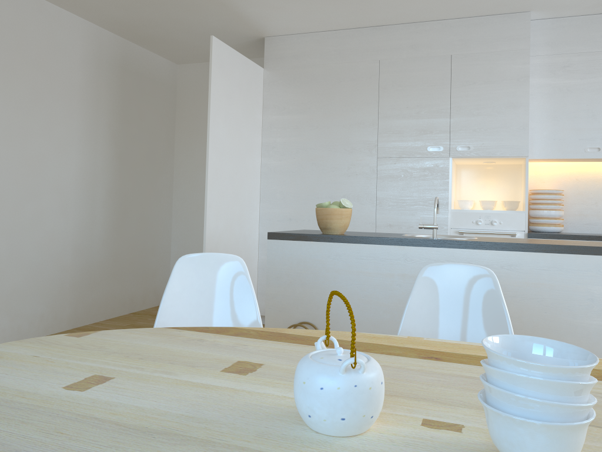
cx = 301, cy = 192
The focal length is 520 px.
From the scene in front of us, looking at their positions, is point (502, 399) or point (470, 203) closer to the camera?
point (502, 399)

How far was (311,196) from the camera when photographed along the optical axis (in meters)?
4.69

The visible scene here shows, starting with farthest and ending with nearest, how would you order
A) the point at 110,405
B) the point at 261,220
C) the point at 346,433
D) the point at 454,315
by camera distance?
1. the point at 261,220
2. the point at 454,315
3. the point at 110,405
4. the point at 346,433

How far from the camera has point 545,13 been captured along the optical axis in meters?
4.16

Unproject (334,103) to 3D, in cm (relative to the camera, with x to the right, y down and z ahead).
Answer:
(30, -80, 465)

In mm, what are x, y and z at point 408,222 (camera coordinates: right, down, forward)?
(908, 244, 4380)

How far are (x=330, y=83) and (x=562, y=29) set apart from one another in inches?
76.5

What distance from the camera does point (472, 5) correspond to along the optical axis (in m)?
4.04

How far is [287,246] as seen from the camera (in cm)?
282

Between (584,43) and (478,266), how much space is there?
10.5ft

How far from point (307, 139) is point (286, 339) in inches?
136

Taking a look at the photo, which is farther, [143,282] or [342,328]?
[143,282]

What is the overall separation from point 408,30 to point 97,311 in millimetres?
3745

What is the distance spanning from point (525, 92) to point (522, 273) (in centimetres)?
219

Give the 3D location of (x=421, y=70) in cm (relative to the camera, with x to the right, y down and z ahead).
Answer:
(102, -103, 440)

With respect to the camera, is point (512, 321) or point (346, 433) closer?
point (346, 433)

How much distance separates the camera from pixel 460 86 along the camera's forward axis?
429 cm

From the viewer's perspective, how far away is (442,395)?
0.99 meters

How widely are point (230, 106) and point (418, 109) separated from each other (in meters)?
1.58

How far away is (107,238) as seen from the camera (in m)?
4.89

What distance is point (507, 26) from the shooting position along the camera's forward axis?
13.7ft

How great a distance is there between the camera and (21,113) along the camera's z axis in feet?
13.1

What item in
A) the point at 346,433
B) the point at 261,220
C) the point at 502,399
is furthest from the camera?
the point at 261,220
